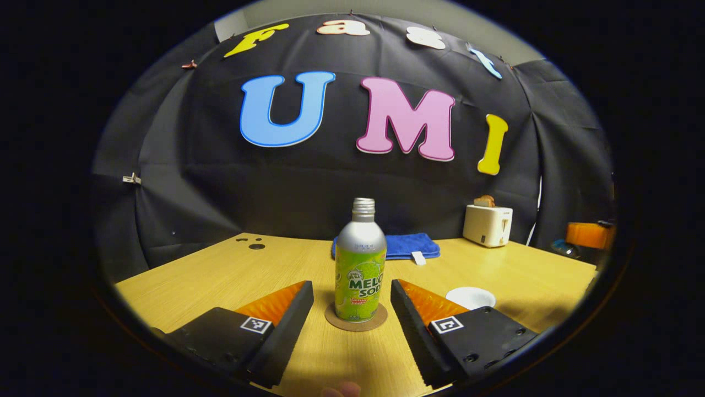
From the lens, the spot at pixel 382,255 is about 18.1 cm away.
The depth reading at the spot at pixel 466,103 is 48.4 cm.
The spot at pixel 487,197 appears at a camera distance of 55.9 cm.
